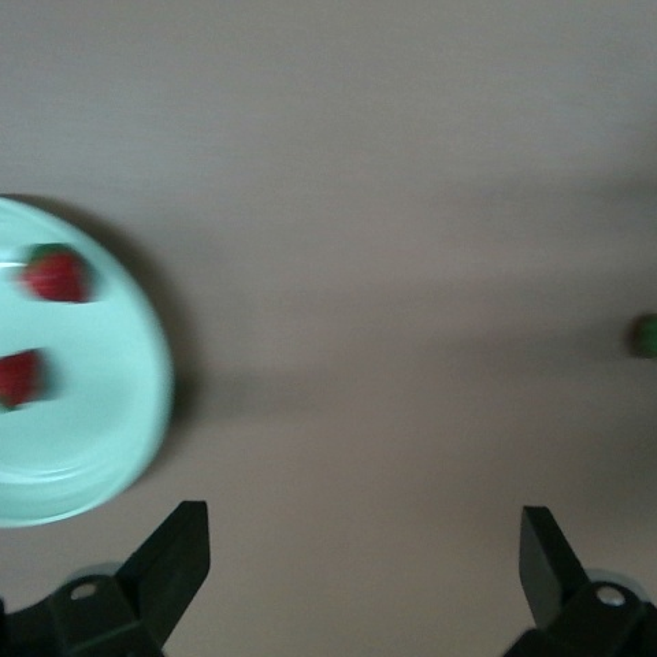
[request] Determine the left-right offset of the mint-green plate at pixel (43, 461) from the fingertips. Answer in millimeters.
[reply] left: 218 mm
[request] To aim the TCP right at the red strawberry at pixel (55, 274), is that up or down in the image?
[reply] up
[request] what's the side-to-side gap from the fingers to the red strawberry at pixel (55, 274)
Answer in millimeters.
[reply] left: 174 mm
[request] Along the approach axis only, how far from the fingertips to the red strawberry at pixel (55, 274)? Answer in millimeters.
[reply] approximately 126 mm
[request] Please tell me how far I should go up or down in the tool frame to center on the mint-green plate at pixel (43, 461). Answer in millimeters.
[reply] down: 35 mm
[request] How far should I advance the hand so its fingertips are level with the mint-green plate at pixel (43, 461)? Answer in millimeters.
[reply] approximately 171 mm
